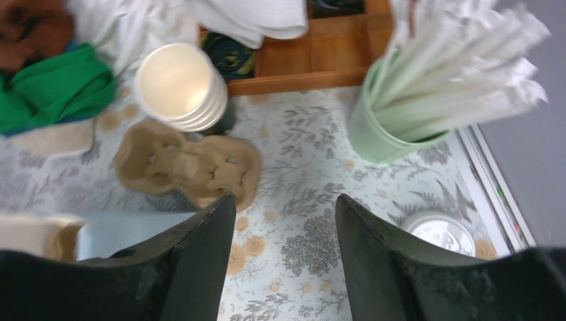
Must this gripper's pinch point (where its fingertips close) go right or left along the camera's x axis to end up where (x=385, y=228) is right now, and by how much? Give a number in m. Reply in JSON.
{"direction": "right", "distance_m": 0.035}

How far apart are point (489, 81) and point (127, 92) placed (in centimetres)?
51.6

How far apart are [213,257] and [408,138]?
0.878 feet

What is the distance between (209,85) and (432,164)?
0.34m

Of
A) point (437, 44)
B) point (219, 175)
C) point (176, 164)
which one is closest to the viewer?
point (437, 44)

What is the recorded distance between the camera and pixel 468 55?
23.4 centimetres

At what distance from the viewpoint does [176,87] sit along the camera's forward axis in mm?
326

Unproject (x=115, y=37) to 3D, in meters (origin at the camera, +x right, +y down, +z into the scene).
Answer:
(-0.275, -0.204, 0.461)

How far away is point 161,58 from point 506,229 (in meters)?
0.52

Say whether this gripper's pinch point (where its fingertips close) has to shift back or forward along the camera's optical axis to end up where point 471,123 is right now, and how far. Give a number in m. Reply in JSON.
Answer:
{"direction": "forward", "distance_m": 0.108}

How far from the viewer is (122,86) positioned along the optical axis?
49.9cm

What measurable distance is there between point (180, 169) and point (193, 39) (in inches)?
8.64

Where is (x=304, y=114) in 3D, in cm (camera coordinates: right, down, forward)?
(3.0, -7.8, 46.2)

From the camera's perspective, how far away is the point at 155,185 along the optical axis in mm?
425

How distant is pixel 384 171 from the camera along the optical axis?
0.44m

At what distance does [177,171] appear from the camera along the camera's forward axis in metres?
0.41

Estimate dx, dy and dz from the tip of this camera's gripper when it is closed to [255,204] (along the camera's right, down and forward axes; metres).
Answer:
(-0.046, 0.046, 0.301)

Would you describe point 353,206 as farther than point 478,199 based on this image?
No

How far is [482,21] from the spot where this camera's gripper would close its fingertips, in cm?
21.2

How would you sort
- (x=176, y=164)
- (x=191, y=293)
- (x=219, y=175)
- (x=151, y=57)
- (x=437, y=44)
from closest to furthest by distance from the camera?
(x=191, y=293) → (x=437, y=44) → (x=151, y=57) → (x=176, y=164) → (x=219, y=175)

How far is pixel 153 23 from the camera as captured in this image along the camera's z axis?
451 millimetres

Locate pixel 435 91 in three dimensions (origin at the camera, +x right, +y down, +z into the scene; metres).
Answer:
(0.145, -0.070, 0.279)

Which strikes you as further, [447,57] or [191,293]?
[447,57]

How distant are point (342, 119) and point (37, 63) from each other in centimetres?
45.4

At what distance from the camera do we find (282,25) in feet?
1.30

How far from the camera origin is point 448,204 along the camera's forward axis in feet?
1.39

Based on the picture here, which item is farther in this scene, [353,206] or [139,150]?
[139,150]
